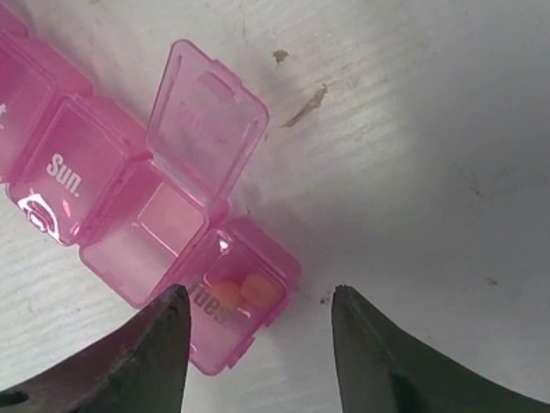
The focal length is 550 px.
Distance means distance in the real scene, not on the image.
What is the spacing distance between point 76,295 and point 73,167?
5.6cm

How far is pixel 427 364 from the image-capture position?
9.0 cm

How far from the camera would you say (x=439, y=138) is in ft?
0.487

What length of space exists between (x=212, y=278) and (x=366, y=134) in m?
0.059

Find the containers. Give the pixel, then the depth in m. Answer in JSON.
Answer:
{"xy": [69, 172], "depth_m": 0.155}

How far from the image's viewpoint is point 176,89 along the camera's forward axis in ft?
0.419

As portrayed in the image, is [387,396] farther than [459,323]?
No

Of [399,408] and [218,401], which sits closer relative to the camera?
[399,408]

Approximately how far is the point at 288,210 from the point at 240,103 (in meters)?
0.049

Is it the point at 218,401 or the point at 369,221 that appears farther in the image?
the point at 218,401

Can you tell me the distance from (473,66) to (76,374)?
0.120 metres

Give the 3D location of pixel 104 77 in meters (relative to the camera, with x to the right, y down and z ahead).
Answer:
(-0.054, -0.040, 0.172)

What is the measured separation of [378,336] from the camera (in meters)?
0.103

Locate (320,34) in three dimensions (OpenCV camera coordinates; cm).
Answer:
(1.3, -4.7, 15.2)

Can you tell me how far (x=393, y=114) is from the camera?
151 millimetres

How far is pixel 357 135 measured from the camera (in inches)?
6.07

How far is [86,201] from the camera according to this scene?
0.155m

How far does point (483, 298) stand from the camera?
0.499 feet
